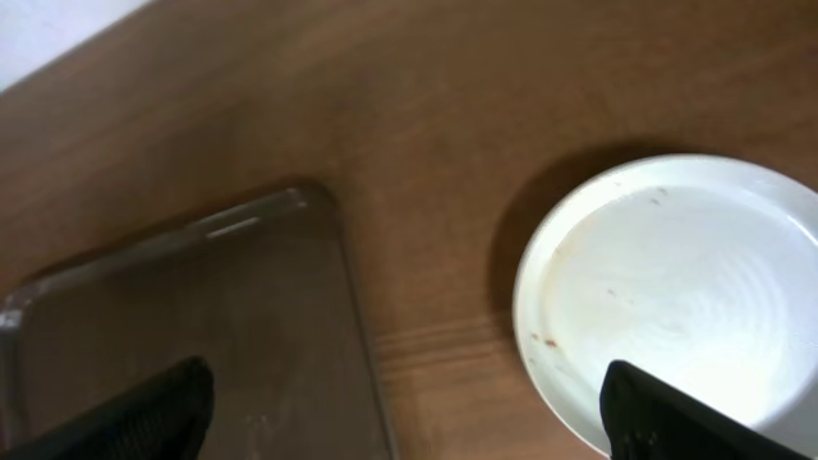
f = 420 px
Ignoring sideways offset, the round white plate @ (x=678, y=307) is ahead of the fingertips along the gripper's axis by 141 mm.
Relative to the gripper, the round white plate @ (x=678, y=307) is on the right.
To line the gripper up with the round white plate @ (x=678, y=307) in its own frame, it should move 168 mm right and 79 mm down.
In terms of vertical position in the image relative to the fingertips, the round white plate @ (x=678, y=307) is further up.
